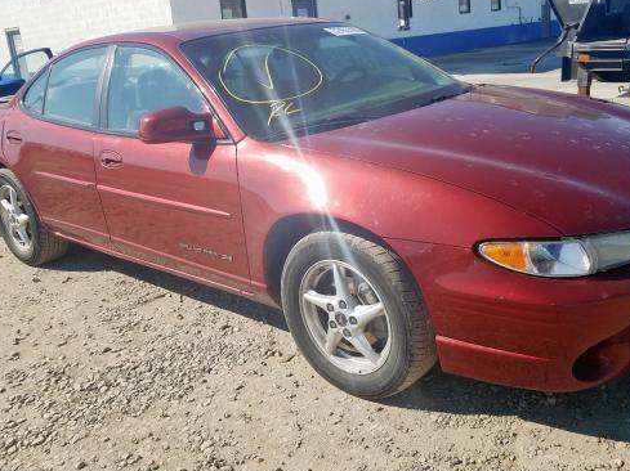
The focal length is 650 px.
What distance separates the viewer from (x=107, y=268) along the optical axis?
4.60 metres

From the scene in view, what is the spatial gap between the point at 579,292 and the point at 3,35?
2116 cm

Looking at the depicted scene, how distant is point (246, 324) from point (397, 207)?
1.44 meters

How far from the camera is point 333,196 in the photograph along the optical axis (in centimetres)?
253

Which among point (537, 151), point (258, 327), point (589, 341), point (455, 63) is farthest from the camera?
point (455, 63)

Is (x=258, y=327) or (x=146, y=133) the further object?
(x=258, y=327)

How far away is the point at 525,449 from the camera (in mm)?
2314

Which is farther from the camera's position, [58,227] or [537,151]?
[58,227]

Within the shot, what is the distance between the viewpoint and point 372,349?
2634 millimetres

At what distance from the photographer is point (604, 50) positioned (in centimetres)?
635

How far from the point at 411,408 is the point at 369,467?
0.37 m

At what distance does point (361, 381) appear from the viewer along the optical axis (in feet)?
8.72

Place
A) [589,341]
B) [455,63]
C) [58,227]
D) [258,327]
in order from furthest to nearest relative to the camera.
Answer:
1. [455,63]
2. [58,227]
3. [258,327]
4. [589,341]

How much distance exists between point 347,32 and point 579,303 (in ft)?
7.58

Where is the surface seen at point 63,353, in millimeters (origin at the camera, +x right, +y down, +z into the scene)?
(-1296, 608, 3479)

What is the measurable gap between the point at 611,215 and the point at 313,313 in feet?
4.09

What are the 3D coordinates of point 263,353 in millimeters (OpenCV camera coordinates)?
(-247, 568, 3195)

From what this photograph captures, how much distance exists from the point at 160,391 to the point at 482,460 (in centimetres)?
146

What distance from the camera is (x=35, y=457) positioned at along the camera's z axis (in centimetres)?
266

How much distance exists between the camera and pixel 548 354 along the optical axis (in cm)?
215

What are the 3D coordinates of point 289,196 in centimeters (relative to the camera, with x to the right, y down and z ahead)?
(-10, -16, 269)

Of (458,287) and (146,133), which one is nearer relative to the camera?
(458,287)

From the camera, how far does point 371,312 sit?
8.34 ft
